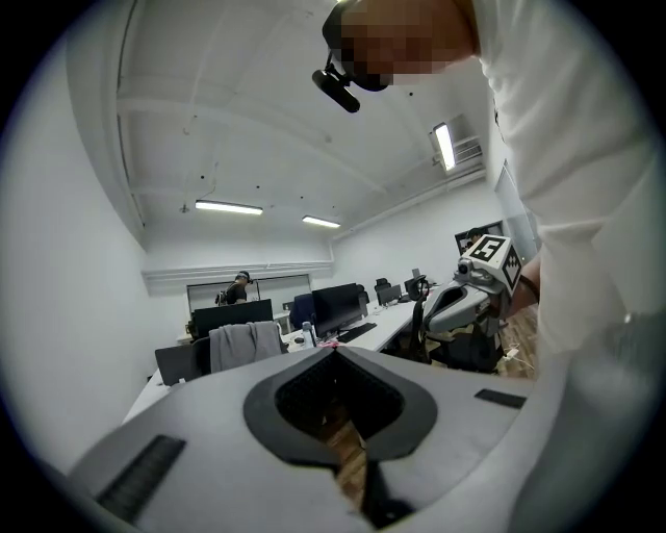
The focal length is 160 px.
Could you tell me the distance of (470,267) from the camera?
18.4cm

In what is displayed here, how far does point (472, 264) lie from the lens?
0.184 meters

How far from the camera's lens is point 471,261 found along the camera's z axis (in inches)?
7.27

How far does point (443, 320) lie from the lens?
16.3 cm

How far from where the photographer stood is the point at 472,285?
0.175 metres

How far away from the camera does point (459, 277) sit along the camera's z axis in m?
0.202
